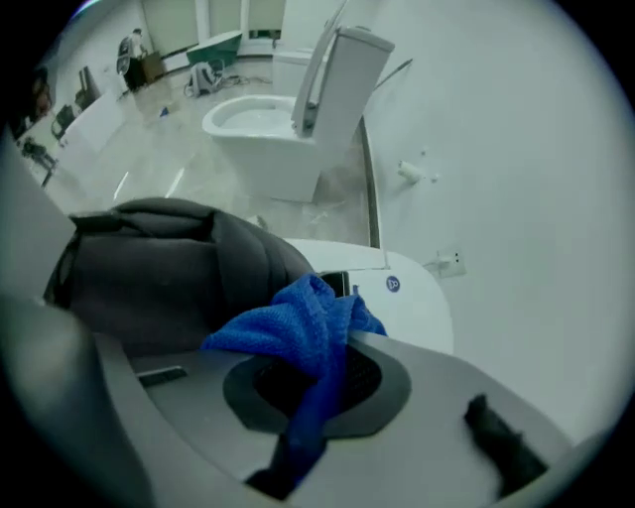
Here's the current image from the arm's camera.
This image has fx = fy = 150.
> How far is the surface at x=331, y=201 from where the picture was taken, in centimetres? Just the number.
87.5
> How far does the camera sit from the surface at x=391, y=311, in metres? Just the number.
0.168
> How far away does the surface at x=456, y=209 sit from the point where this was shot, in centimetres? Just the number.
32.9
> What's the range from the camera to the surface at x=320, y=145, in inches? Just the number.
17.5
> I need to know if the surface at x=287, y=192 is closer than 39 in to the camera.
Yes
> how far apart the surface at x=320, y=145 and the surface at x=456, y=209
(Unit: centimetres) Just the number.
47.0
